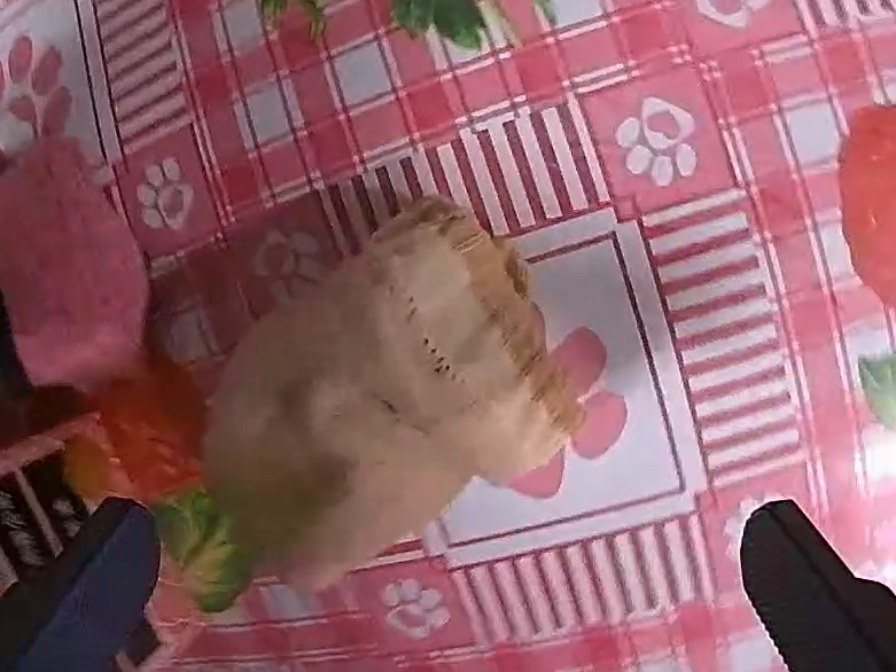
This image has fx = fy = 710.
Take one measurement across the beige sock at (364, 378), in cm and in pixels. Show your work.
Physical size ≈ 5.1 cm
Edge pixels: (311, 285), (442, 516)
Apparent size = √((442 - 311)² + (516 - 285)²) = 266 px
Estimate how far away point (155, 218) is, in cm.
18.0
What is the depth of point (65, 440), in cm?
17.9
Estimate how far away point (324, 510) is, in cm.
11.8
